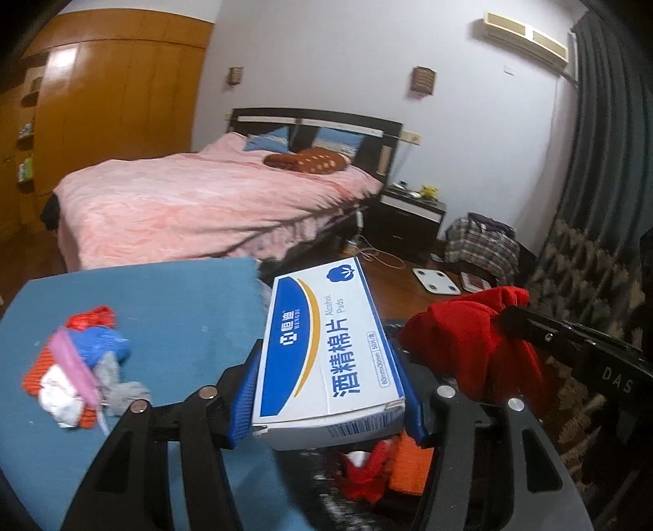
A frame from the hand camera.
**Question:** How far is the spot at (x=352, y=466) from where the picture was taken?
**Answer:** 28.0 cm

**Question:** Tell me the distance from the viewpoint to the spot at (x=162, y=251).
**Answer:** 54.3 cm

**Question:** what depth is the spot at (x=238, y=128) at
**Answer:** 233.3 cm

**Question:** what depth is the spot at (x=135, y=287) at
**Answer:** 34.7 cm

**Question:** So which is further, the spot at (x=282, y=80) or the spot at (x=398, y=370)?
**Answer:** The spot at (x=282, y=80)

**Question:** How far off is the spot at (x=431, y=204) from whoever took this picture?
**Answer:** 163.1 cm

